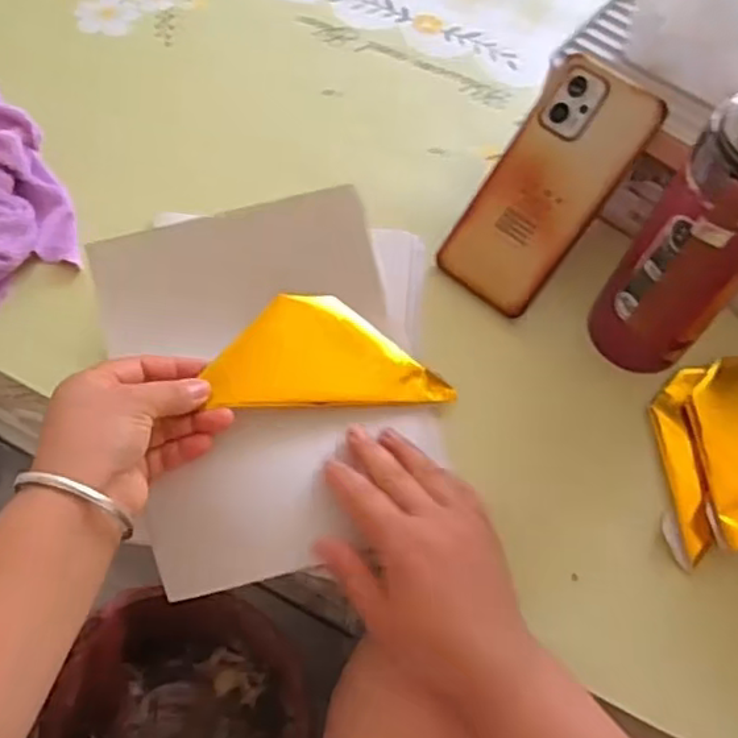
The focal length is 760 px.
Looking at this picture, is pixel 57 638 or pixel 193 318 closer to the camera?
pixel 57 638

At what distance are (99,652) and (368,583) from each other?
39.1 cm

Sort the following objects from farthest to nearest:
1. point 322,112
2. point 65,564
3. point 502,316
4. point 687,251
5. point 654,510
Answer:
point 322,112, point 502,316, point 654,510, point 687,251, point 65,564

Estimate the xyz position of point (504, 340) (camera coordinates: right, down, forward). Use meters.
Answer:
(0.095, -0.020, 0.550)

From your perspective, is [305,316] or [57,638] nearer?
[57,638]

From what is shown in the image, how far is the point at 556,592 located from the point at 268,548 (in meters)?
0.173

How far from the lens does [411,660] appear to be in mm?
401

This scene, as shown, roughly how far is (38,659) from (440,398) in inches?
11.05

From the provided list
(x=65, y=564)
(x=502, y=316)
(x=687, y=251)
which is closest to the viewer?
(x=65, y=564)

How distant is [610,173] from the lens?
0.501m

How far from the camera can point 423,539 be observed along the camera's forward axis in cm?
40.3

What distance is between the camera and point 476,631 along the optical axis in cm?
38.9

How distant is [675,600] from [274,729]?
428mm

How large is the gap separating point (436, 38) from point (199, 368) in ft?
1.266

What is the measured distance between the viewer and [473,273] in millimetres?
542

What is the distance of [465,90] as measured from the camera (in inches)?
25.50

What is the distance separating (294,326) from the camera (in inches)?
19.13

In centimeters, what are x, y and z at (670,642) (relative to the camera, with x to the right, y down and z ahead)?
(17.3, 15.7, 45.2)

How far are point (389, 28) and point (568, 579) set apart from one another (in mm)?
484

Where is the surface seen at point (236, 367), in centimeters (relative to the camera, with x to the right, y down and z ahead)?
(-8.3, -0.1, 47.1)

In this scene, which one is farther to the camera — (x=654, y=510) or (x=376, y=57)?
(x=376, y=57)

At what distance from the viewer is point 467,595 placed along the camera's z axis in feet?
1.291

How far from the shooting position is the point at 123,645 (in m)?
0.703
